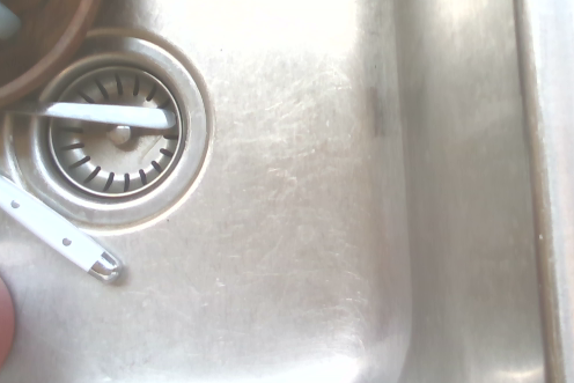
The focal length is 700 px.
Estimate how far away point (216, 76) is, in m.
0.407
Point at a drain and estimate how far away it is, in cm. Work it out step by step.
Position in the image: (109, 160)
Edge pixels: (110, 68), (120, 197)
Span in the image = sqrt((120 - 110)^2 + (197 - 68)^2) = 129 px
Physical span: about 7.5 cm
Distance from the camera = focal length * physical span / span in the image = 700 * 7.5 / 129 = 40.7 cm
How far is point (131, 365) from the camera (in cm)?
39.5
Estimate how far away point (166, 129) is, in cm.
40.7
